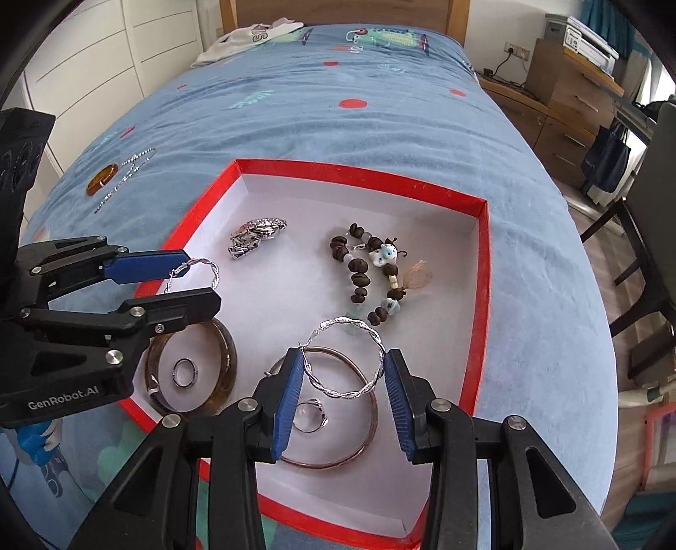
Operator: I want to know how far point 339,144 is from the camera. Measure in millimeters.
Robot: 251 millimeters
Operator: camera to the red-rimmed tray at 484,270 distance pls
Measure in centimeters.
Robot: 12.9 centimeters
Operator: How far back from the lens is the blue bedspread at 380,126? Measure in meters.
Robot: 0.276 meters
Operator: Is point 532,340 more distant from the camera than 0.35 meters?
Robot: no
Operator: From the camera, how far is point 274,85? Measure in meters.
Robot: 0.411 meters
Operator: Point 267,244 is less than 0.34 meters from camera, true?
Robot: yes
